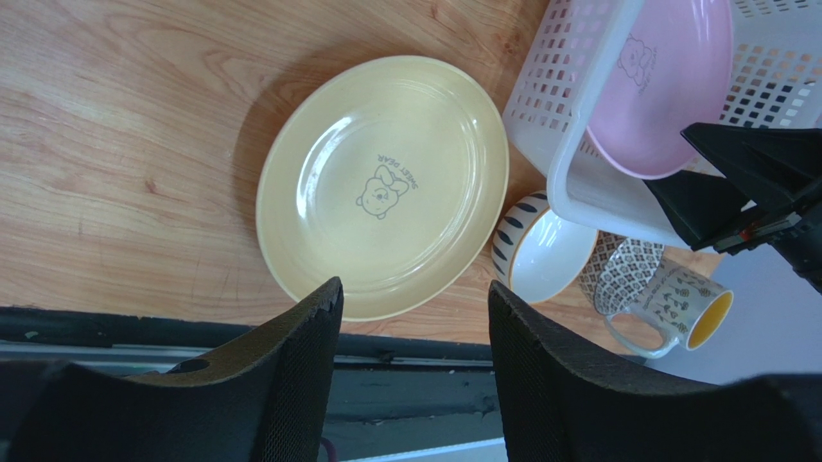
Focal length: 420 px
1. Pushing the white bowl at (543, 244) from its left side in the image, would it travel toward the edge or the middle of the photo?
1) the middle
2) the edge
2) the edge
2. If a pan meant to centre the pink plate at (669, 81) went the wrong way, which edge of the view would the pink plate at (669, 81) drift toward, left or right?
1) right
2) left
1) right
